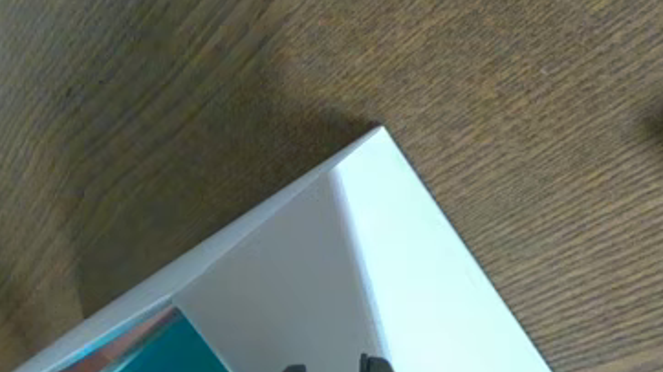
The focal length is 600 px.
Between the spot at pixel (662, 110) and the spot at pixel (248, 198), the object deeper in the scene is the spot at pixel (248, 198).
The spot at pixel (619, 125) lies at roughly 0.15 metres from the camera.
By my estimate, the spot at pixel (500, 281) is 0.18 metres from the camera.
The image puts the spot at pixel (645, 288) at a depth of 0.16 metres.
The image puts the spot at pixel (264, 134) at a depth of 0.19 metres.
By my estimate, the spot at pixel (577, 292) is 0.17 metres from the camera.
